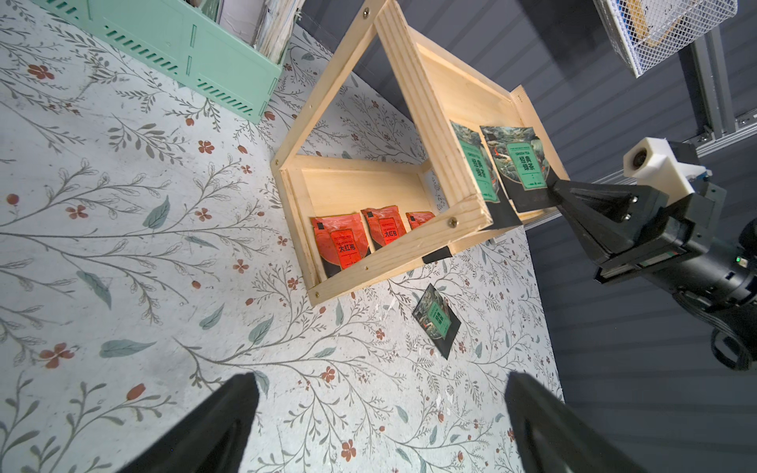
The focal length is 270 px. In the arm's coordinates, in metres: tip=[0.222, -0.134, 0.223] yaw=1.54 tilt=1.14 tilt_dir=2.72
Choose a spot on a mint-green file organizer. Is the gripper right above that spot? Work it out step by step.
Mint-green file organizer: pixel (161, 32)
Going straight down, the gripper lands at: (227, 395)
Offset right in the image ≈ -0.152 m
Offset up in the image ≈ 0.293 m
Image right, in the arm's axes = (cos(yaw), sin(yaw)) = (cos(1.54), sin(1.54)) = (0.031, 1.000)
Image up, in the arm's axes = (-sin(yaw), cos(yaw)) = (-1.000, 0.031)
Move = offset right * image right + offset up * image up = -0.152 * (0.031, 1.000) + 0.293 * (-1.000, 0.031) = (-0.298, -0.143) m
Target = tip + move = (0.222, -0.134) + (-0.298, -0.143) = (-0.076, -0.277) m
Distance to move = sqrt((-0.298)^2 + (-0.143)^2) = 0.331 m
Lined up (within 0.02 m)? 0.331 >= 0.02, so no
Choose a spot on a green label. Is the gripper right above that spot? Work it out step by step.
Green label: pixel (521, 151)
Going straight down, the gripper lands at: (227, 395)
Offset right in the image ≈ 0.184 m
Offset up in the image ≈ 0.218 m
Image right, in the arm's axes = (cos(yaw), sin(yaw)) = (cos(1.54), sin(1.54)) = (0.031, 1.000)
Image up, in the arm's axes = (-sin(yaw), cos(yaw)) = (-1.000, 0.031)
Move = offset right * image right + offset up * image up = 0.184 * (0.031, 1.000) + 0.218 * (-1.000, 0.031) = (-0.212, 0.191) m
Target = tip + move = (0.222, -0.134) + (-0.212, 0.191) = (0.010, 0.057) m
Distance to move = sqrt((-0.212)^2 + 0.191^2) = 0.285 m
Lined up (within 0.02 m)? 0.285 >= 0.02, so no
